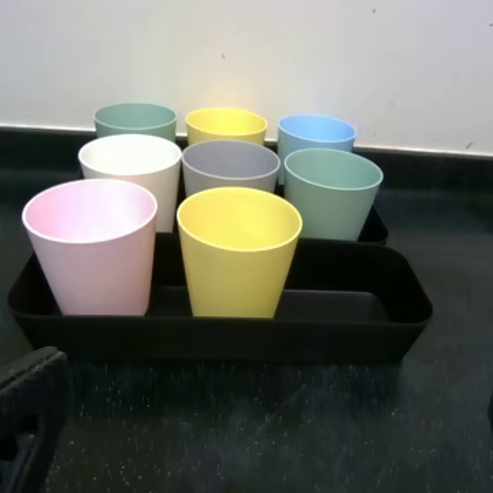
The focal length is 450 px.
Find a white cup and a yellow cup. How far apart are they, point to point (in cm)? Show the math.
White cup: pixel (134, 158), depth ≈ 35.3 cm
Yellow cup: pixel (241, 223), depth ≈ 30.0 cm
Offset across the image ≈ 10.3 cm
Depth offset = 35.3 − 30.0 = 5.3 cm
Distance = √(offset across the image² + depth offset²) = √(10.3² + 5.3²) = 11.6 cm
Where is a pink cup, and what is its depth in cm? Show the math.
Position in the image: (89, 218)
Edge pixels: (89, 180), (89, 314)
Span in pixels = 314 − 180 = 134 px
Actual span ≈ 8.5 cm
Depth = focal length × actual span ÷ span in pixels = 450 × 8.5 ÷ 134 = 28.5 cm
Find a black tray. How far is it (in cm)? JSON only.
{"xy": [326, 323], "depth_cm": 26.4}
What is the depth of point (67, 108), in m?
0.446
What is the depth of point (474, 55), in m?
0.449
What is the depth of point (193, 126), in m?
0.419
